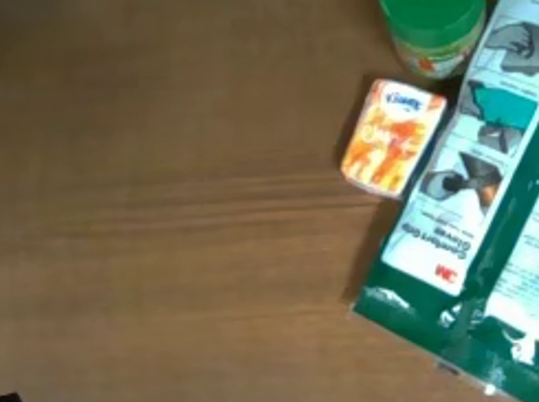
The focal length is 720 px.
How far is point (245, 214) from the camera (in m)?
0.532
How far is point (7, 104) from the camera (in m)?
0.597
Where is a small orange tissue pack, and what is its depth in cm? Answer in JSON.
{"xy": [403, 110], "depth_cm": 49.9}
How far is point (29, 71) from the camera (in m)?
0.600
